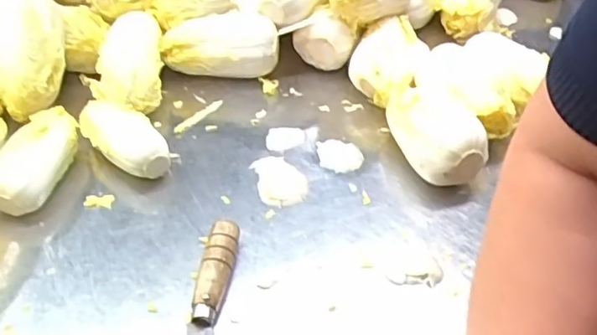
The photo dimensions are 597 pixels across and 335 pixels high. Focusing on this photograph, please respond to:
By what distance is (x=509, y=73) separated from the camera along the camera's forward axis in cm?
62.5

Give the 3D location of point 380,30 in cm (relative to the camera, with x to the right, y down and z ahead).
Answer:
(9.7, -16.3, 68.3)

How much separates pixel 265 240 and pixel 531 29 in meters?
0.570

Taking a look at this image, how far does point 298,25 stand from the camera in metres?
0.671

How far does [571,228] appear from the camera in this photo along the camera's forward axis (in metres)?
0.296

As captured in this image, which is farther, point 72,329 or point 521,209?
point 72,329

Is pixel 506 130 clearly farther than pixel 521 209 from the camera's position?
Yes

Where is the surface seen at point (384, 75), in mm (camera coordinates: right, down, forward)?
(95, -101, 632)

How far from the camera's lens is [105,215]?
0.536 metres

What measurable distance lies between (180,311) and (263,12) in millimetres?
360

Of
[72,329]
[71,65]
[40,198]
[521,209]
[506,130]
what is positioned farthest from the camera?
[71,65]

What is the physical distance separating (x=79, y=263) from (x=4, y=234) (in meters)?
0.081

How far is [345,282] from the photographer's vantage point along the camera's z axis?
0.494 m

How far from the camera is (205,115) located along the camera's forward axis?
64.7 cm

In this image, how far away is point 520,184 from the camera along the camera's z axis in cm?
31.4

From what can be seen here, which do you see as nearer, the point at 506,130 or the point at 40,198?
the point at 40,198

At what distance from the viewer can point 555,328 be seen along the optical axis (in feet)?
0.955

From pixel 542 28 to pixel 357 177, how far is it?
47.2 cm

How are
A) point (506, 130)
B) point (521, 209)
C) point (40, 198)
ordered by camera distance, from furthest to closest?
point (506, 130), point (40, 198), point (521, 209)

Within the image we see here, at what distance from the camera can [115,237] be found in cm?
51.9

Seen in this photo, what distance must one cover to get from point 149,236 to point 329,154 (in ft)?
0.661

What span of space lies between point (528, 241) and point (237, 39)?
0.442 meters

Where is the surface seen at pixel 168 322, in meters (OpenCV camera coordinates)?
(-0.103, 0.122, 0.454)
